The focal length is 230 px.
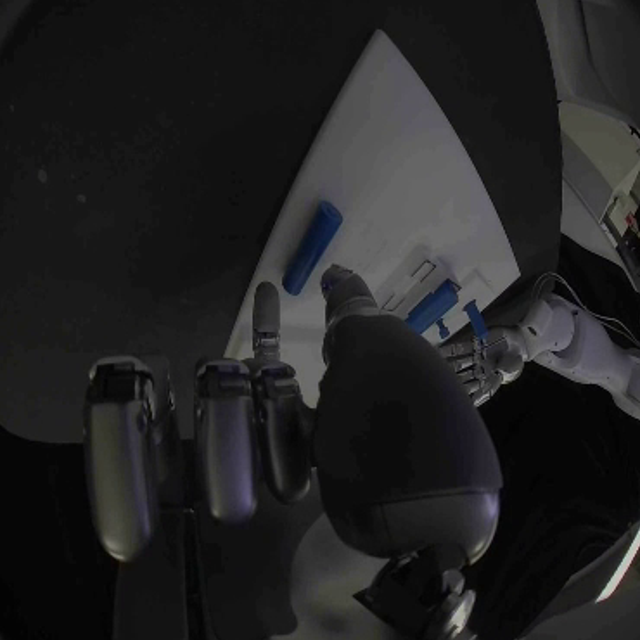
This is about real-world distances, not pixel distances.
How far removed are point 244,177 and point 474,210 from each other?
0.186m

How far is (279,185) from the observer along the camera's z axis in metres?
0.116

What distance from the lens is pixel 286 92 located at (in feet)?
0.274

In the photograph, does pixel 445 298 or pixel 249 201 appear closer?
pixel 249 201

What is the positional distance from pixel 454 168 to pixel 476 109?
0.122ft

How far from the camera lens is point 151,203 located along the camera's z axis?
0.095 metres

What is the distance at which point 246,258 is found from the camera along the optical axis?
14.2 cm

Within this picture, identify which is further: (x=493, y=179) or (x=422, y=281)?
(x=422, y=281)

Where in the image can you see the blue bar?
[315,248]

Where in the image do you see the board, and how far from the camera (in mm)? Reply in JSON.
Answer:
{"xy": [407, 147], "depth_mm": 117}

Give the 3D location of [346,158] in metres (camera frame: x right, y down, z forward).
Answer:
(0.015, -0.069, 0.113)

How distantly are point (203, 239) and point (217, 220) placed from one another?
0.013 meters

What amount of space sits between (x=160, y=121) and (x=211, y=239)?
61mm

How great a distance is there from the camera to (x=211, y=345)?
0.611ft

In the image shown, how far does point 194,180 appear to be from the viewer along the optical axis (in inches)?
3.83

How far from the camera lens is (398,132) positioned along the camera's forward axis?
0.358ft

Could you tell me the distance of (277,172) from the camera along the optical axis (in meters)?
0.111

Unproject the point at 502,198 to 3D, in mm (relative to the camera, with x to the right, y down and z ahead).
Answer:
(172, -94, 171)

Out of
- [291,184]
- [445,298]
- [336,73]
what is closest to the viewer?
[336,73]
